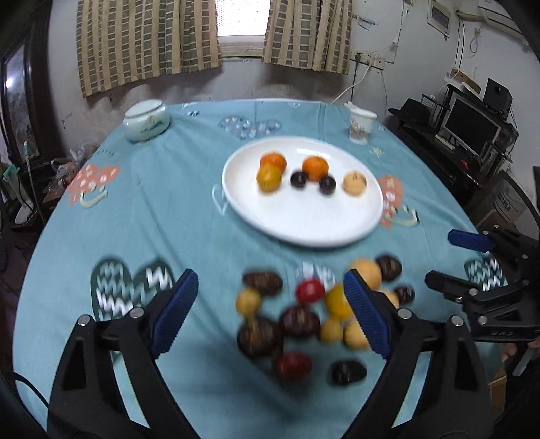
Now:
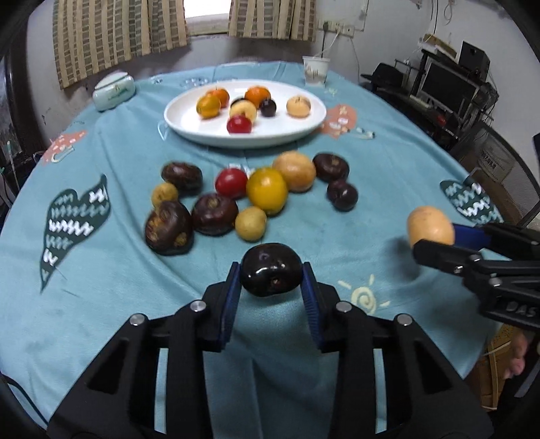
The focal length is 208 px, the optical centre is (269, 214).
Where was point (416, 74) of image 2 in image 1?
[441, 110]
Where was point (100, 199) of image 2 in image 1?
[161, 284]
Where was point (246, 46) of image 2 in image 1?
[278, 73]
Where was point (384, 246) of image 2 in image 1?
hidden
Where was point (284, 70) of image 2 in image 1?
[324, 114]
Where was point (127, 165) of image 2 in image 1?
[187, 243]
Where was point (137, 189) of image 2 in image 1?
[208, 281]
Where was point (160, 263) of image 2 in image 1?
[256, 367]
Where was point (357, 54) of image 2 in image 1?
[386, 88]
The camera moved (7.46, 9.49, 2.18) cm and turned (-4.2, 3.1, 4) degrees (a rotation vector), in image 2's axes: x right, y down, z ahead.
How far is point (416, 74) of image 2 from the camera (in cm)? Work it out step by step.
Match in image 1: (441, 110)
Lens distortion: too large to triangulate
Depth ≈ 96.9 cm
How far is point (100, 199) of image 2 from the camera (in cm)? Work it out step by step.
Match in image 1: (161, 284)
Lens distortion: too large to triangulate
Depth ≈ 18.9 cm
